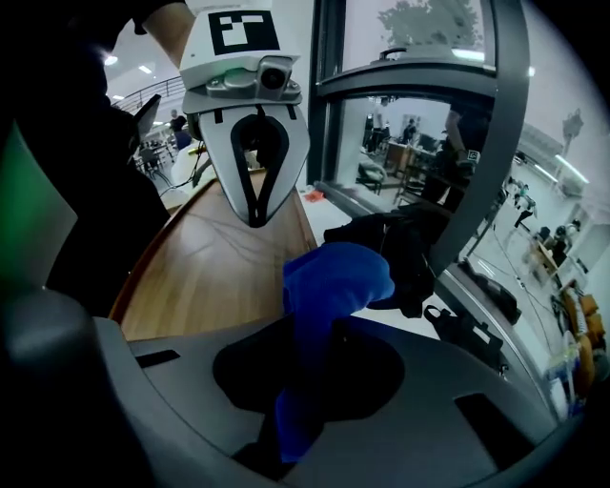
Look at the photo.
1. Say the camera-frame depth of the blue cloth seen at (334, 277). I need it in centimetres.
~10.2 centimetres
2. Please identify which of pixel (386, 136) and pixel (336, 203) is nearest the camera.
pixel (336, 203)
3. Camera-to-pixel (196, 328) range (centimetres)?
~10.9 centimetres
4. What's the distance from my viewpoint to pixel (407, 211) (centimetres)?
~62.2 centimetres
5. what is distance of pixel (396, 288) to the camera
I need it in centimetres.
~39.7 centimetres
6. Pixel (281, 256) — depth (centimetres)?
~17.7 centimetres
